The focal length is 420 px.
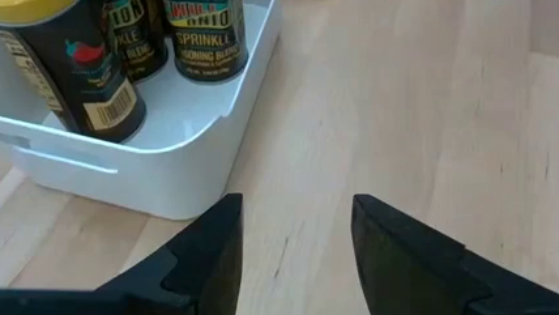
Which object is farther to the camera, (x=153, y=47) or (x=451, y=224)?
(x=153, y=47)

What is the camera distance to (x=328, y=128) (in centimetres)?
26.2

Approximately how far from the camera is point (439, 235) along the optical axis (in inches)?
3.26

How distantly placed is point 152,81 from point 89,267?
0.403 ft

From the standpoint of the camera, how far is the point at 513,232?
0.231 meters

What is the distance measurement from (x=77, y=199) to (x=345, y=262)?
0.151 m

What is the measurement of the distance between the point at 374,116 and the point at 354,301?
114 mm

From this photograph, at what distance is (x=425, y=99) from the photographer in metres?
0.276

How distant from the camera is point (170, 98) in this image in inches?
10.46

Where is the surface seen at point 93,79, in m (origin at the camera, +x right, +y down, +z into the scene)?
(-0.092, -0.039, 0.200)

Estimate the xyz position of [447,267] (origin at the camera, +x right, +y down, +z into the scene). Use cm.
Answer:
(2.6, 1.7, 7.0)

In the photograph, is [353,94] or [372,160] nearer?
[372,160]

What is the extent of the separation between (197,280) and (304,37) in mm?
265

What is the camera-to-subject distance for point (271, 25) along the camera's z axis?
25.0 centimetres

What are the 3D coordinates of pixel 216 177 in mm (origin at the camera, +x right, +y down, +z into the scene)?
(-32, 10, 211)

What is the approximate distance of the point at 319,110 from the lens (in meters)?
0.270

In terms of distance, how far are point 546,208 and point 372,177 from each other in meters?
0.092

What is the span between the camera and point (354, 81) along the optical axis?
0.283 m

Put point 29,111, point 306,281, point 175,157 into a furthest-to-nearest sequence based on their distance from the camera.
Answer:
1. point 29,111
2. point 306,281
3. point 175,157

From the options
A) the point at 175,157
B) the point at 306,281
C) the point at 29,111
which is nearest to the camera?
the point at 175,157

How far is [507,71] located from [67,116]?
0.279m

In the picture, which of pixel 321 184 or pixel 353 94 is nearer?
pixel 321 184

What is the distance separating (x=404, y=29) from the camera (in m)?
0.311
